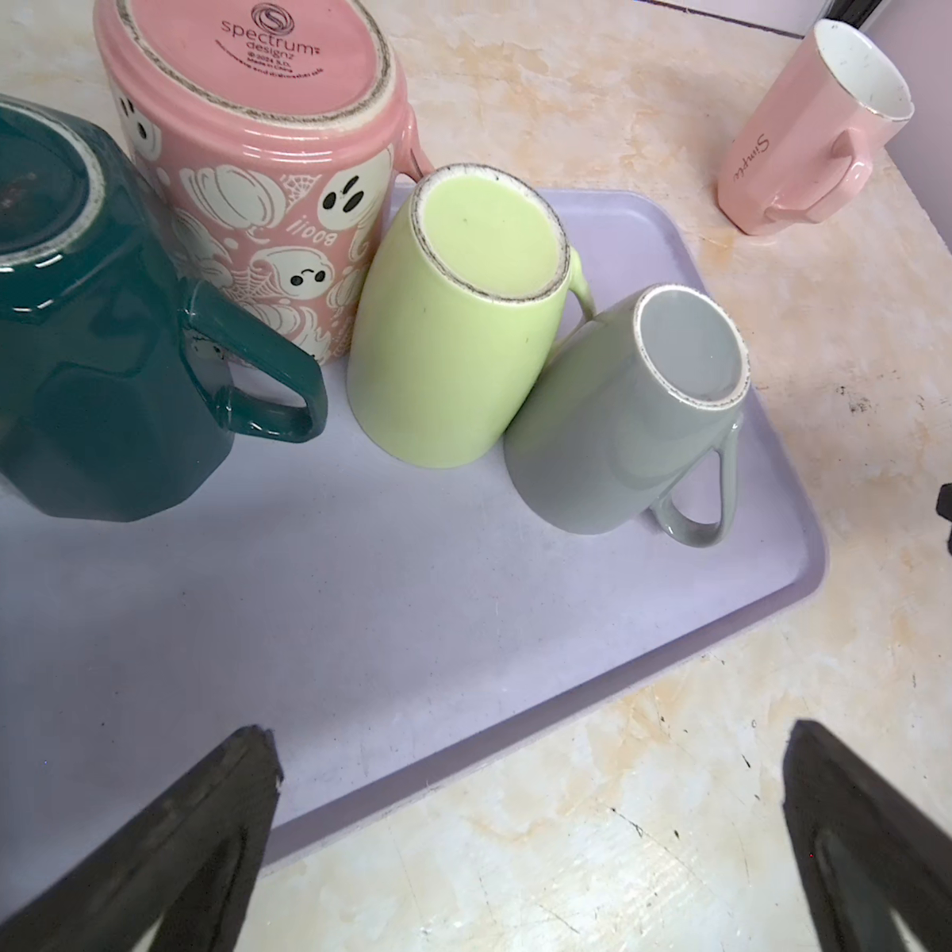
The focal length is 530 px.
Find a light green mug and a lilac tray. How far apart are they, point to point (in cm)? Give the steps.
Light green mug: at (457, 329), depth ≈ 17.5 cm
Lilac tray: at (331, 626), depth ≈ 21.1 cm
Gap in the image plane ≈ 11.6 cm
Depth gap = 21.1 - 17.5 = 3.6 cm
Straight-line distance = sqrt(gap in the image plane^2 + depth gap^2) = sqrt(11.6^2 + 3.6^2) = 12.1 cm
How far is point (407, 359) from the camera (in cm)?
19.2
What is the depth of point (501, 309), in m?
0.170
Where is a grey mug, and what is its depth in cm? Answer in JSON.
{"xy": [630, 412], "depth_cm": 19.5}
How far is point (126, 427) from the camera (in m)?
0.157
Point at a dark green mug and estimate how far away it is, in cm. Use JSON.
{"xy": [2, 329], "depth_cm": 11.6}
